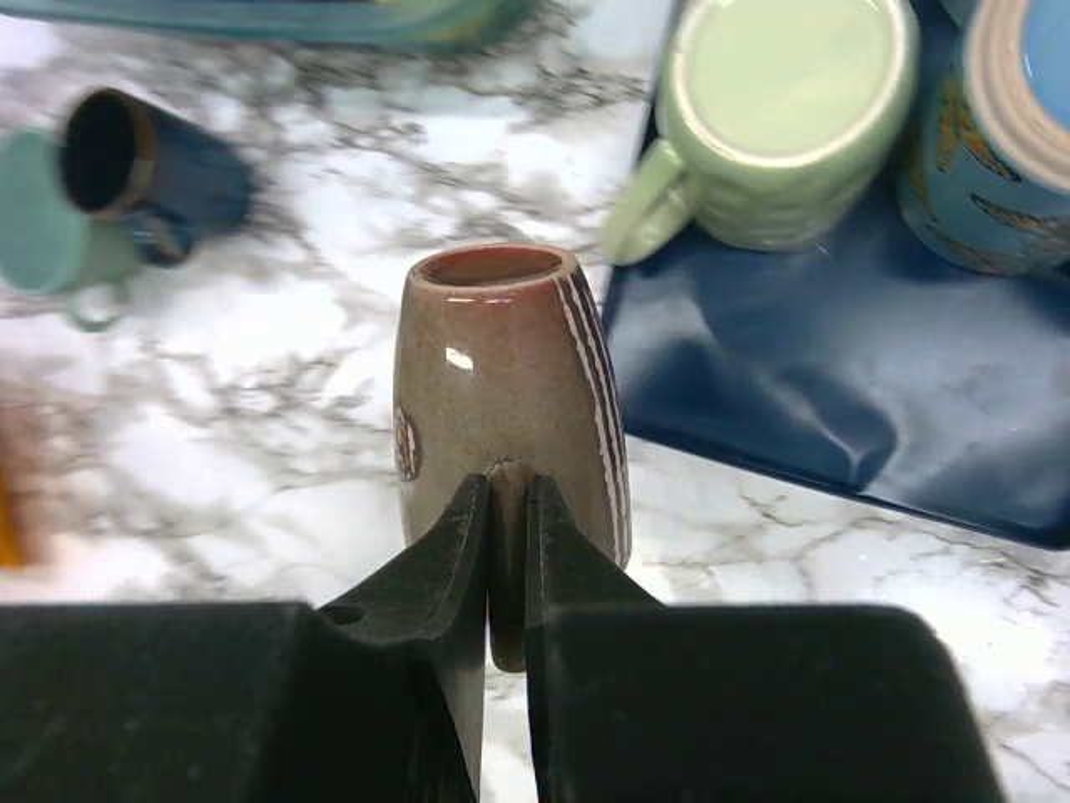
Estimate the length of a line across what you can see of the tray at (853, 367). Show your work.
Physical size ≈ 12.8 cm
Edge pixels: (820, 489), (895, 203)
Size in the image = √((895 - 820)² + (489 - 203)²) = 296 px
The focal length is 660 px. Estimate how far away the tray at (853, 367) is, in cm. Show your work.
Distance from the camera = focal length · physical size / size in the image = 660 · 12.8 / 296 = 28.5 cm
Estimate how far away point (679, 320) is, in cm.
30.8
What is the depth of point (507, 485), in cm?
14.4
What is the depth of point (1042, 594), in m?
0.267
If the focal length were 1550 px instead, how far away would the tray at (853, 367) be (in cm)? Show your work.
Distance from the camera = focal length · physical size / size in the image = 1550 · 12.8 / 296 = 67.0 cm
